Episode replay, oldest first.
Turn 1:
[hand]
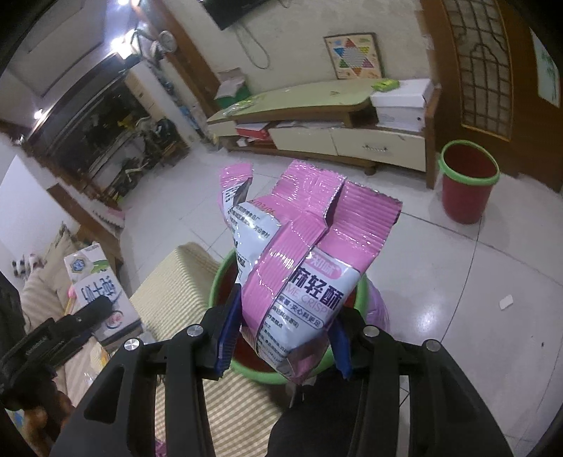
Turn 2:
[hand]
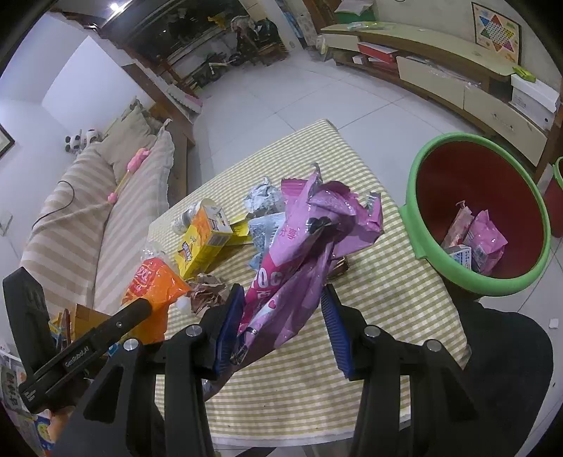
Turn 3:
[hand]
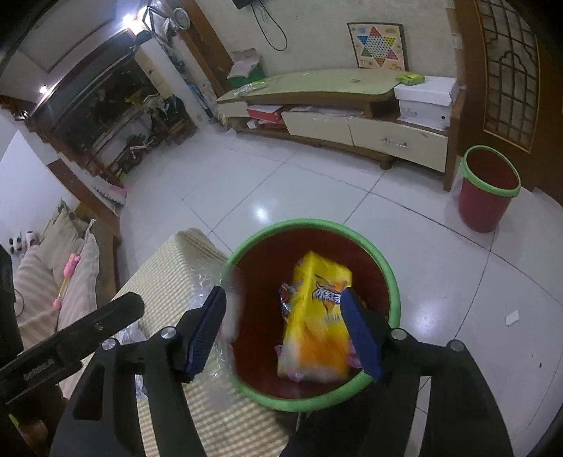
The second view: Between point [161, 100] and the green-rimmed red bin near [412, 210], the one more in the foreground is the green-rimmed red bin near [412, 210].
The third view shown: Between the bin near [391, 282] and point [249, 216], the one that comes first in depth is the bin near [391, 282].
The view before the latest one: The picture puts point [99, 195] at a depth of 1.063 m.
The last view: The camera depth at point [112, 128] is 3.025 m.
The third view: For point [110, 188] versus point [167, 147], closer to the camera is point [110, 188].
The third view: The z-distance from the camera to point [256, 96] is 1.230 m.
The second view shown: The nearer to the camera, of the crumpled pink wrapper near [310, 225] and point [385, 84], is the crumpled pink wrapper near [310, 225].
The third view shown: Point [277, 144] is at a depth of 1.467 m.
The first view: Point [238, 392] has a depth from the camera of 0.238 m.
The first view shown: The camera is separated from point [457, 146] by 0.587 m.
